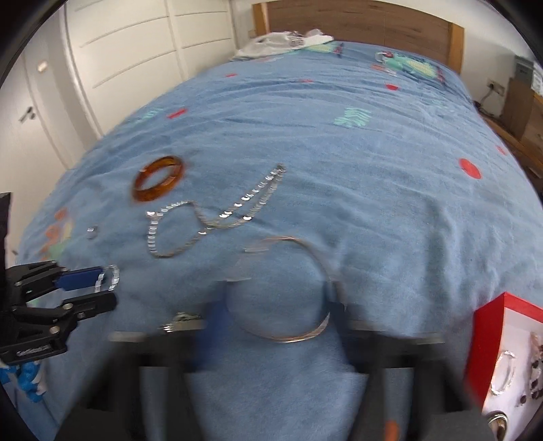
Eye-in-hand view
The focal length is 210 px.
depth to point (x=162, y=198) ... 20.2 cm
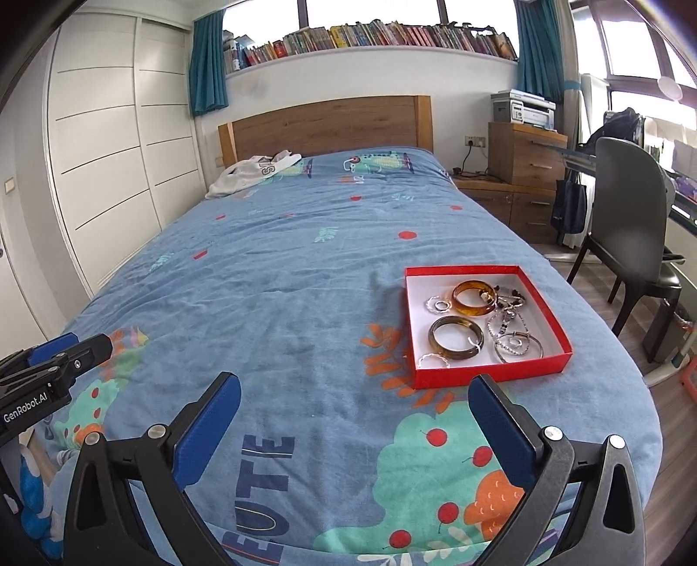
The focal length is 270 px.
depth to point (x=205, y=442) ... 7.1 cm
